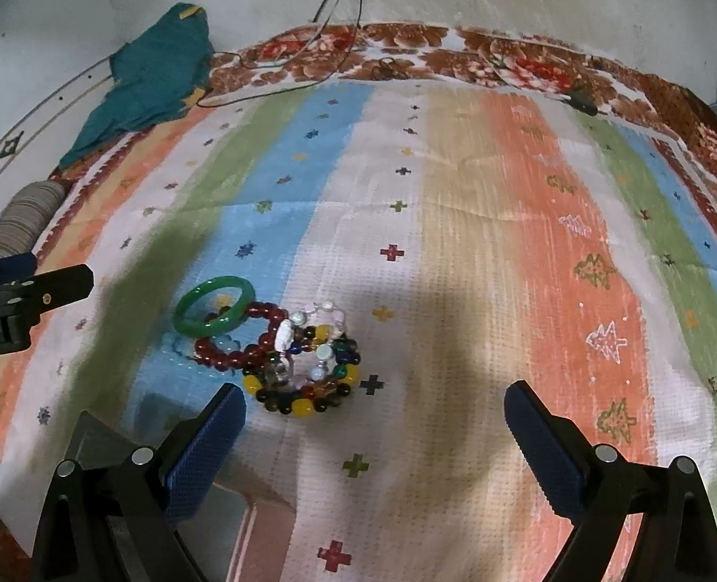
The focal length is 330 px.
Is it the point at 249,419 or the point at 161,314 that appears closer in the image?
the point at 249,419

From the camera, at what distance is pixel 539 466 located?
72 millimetres

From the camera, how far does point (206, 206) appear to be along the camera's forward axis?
1.165 ft

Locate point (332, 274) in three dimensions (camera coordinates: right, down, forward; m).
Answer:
(-0.022, -0.013, 0.268)

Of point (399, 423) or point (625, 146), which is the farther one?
point (625, 146)

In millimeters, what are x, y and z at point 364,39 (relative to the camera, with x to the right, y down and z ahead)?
(3, -670, 674)

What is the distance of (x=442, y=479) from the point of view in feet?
0.539

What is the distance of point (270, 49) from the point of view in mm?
721

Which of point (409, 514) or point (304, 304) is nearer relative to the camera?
point (409, 514)

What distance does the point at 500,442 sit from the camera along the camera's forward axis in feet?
0.573

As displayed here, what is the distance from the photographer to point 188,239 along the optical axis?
12.70 inches

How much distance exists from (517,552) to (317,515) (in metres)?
0.123

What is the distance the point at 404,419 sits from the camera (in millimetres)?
192

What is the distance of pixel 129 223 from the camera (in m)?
0.358

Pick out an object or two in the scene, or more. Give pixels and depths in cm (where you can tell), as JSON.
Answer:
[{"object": "dark red bead bracelet", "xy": [233, 353]}, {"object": "green bangle", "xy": [223, 283]}, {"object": "many-coloured bead bracelet", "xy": [302, 405]}, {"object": "metal box", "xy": [254, 530], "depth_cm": 11.1}]

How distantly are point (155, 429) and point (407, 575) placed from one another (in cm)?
20.5

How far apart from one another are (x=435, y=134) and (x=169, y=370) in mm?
418

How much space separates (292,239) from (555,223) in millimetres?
259
